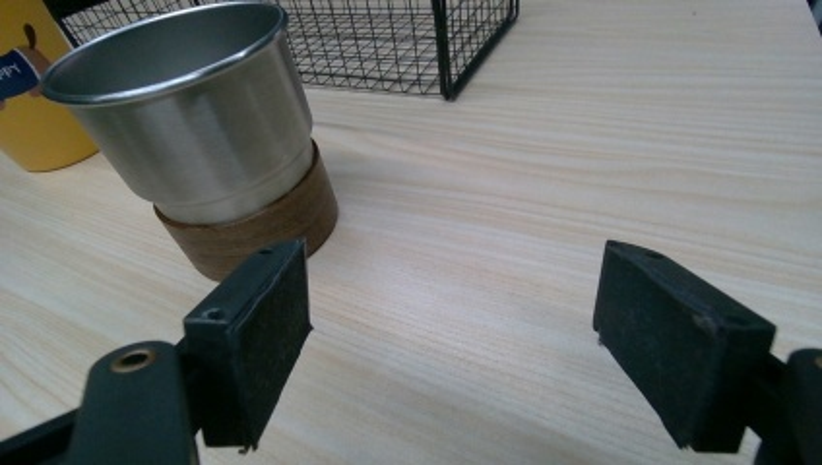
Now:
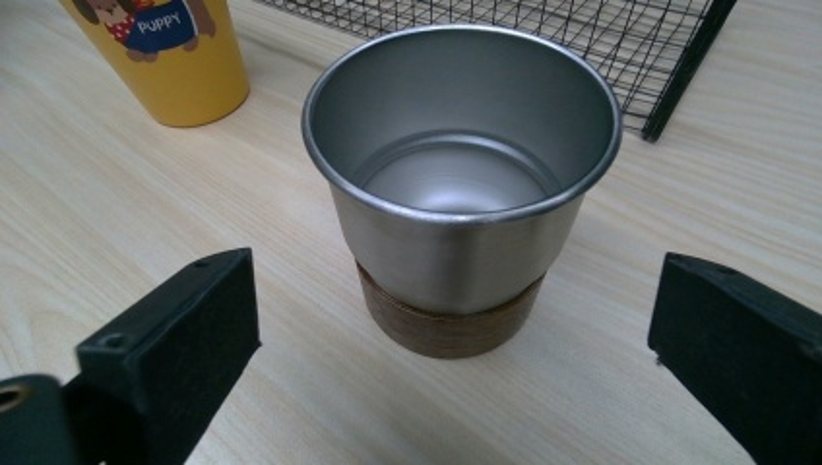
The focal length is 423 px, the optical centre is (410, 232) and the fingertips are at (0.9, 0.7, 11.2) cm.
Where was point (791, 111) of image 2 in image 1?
[565, 60]
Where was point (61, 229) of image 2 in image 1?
out of view
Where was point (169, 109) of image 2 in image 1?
[30, 154]
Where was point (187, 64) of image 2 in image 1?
[37, 110]
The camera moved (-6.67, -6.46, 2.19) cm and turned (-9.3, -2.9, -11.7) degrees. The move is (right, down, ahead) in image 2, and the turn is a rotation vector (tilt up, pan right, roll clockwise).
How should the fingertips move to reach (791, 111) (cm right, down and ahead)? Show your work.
Match in image 1: (565, 60)
Lens distortion: small
With the camera's turn undone = (565, 60) rotated by (9.3, 2.9, 11.7) degrees = (646, 11)
Disparity in x = 646 − 791 = -145 px
Pixels from centre = 646 − 410 = 236 px
Depth = (focal length × move right − pixels from centre × move ahead) ÷ disparity = (423 × (-6.67) − 236 × 2.19) ÷ (-145) = (-2821.41 − 516.84) ÷ (-145) = -3338.25 ÷ (-145) = 23.0 cm
Right of the camera ≈ 20.9 cm
Down from the camera ≈ -6.6 cm
From the fingertips = (right, down, depth) − fingertips = (20.9, -6.6, 23.0) − (0.9, 0.7, 11.2) = (20.0, -7.3, 11.8) cm
If I closed now, would that point be between the fingertips? no
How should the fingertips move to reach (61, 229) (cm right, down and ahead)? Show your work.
Match in image 1: out of view, so can't triangulate
Depth ≈ 19.5 cm
Right of the camera ≈ -16.3 cm
Down from the camera ≈ -0.1 cm
From the fingertips = (right, down, depth) − fingertips = (-16.3, -0.1, 19.5) − (0.9, 0.7, 11.2) = (-17.2, -0.8, 8.3) cm
If I closed now, would that point be between the fingertips? no
